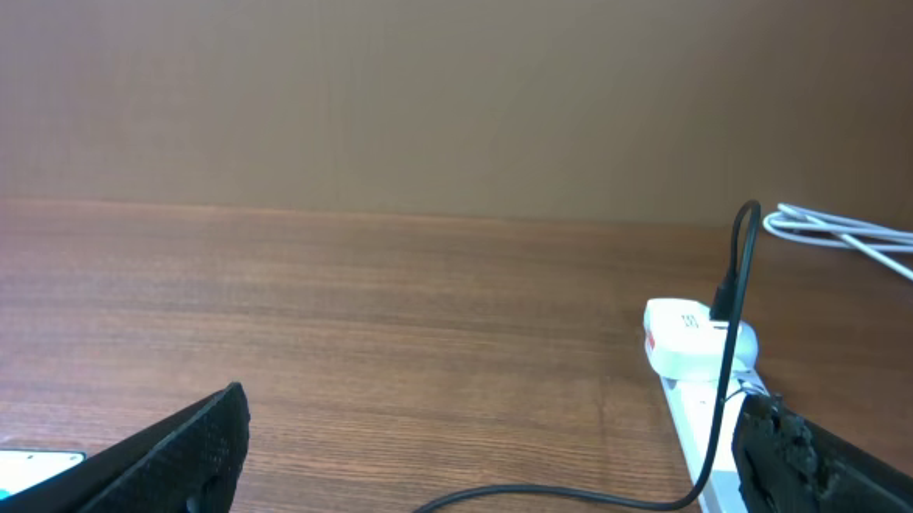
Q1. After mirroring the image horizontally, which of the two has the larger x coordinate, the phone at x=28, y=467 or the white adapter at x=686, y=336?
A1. the phone

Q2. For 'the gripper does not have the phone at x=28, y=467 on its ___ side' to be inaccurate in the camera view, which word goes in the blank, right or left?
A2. left

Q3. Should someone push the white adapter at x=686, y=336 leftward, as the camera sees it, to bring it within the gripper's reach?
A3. yes

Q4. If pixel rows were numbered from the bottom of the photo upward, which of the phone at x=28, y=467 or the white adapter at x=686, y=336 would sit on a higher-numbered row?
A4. the white adapter

